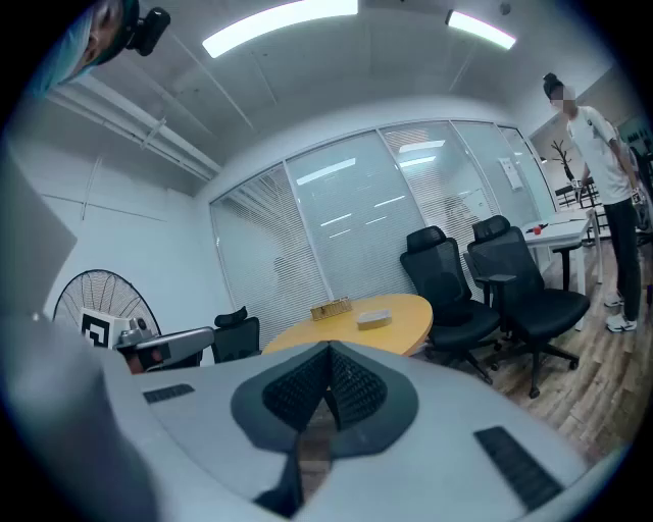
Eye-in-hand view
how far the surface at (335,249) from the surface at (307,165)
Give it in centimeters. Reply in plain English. Taking depth into account, the surface at (335,249) and the surface at (307,165) are 95.9 cm apart.
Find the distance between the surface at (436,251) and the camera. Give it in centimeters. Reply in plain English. The distance between the lens and the surface at (436,251) is 122.4 cm.
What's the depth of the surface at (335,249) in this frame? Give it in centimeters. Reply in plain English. Measured from the camera, the surface at (335,249) is 145.4 cm away.
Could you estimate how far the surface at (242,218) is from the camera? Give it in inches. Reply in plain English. The range from the camera to the surface at (242,218) is 61.5 in.
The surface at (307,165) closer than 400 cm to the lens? Yes
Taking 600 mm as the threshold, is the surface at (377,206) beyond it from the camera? Yes
